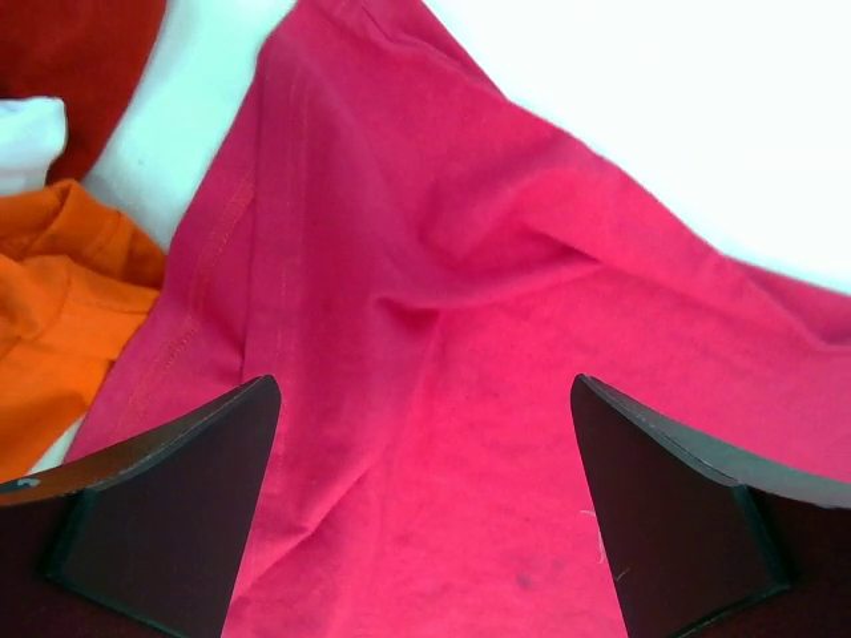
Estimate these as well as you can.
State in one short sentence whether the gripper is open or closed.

The gripper is open.

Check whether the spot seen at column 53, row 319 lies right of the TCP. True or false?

False

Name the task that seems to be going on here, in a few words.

handling or sorting fabric items

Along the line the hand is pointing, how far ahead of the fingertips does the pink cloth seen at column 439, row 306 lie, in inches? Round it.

3 inches

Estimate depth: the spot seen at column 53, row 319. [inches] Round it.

7 inches

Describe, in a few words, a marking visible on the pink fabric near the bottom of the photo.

a small dark spot

